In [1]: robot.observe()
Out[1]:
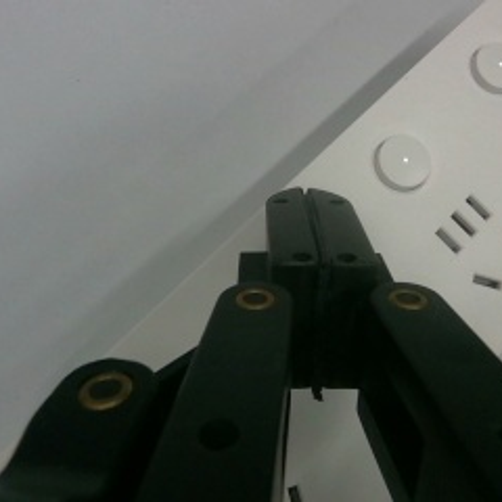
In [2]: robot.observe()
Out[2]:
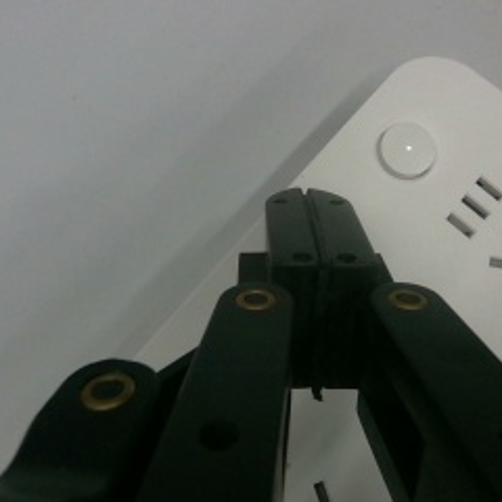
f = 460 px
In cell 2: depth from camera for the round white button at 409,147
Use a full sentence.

The z-distance from the camera to the round white button at 409,147 is 11.9 cm.

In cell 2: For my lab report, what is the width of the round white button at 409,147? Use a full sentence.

The real width of the round white button at 409,147 is roughly 1.6 cm.

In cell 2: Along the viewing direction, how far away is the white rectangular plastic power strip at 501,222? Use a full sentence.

From the lens, the white rectangular plastic power strip at 501,222 is about 11.8 cm away.

